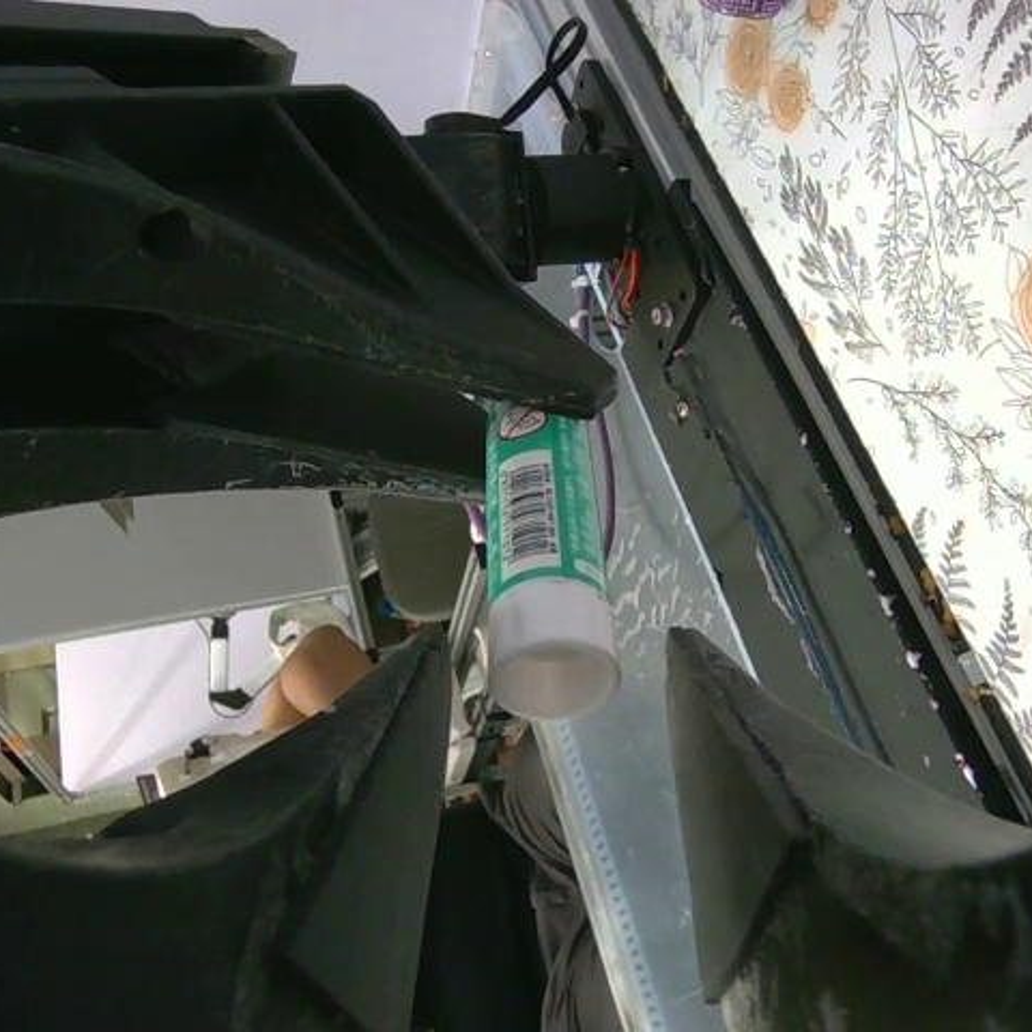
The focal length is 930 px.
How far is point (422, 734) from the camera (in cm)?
10.7
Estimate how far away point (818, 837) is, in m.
0.066
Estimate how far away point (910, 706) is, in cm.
39.9
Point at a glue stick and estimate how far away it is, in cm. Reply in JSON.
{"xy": [551, 646], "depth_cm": 13.1}
